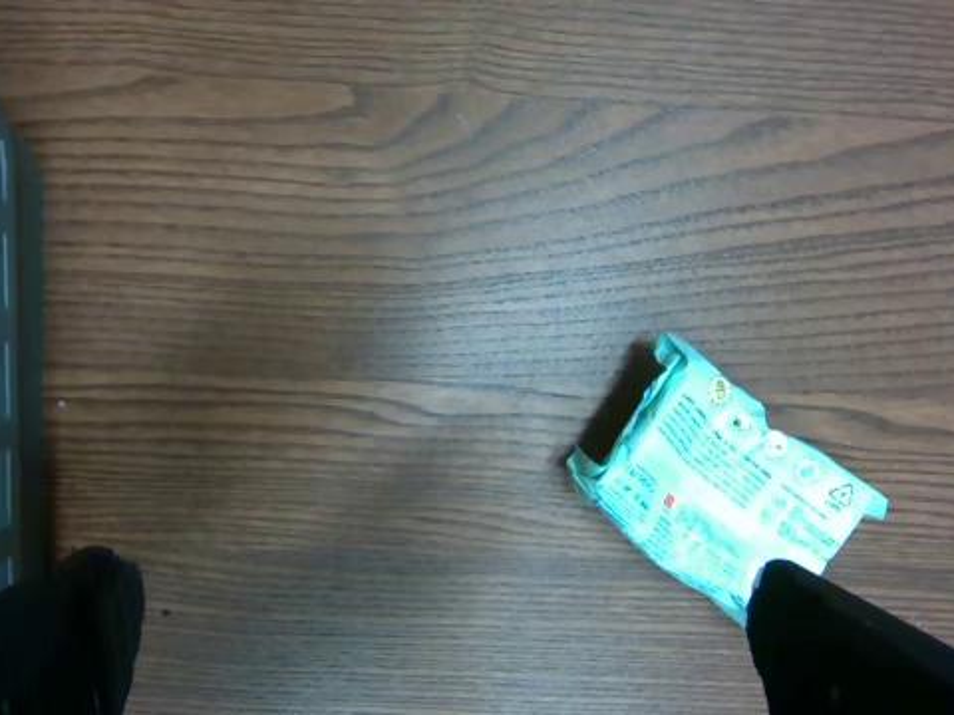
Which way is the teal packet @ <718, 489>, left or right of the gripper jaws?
Easy: right.

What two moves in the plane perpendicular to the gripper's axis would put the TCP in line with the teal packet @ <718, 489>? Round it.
It's 11 cm right and 8 cm down in the gripper's frame.

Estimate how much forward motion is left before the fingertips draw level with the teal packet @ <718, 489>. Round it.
Looks like 13 cm.

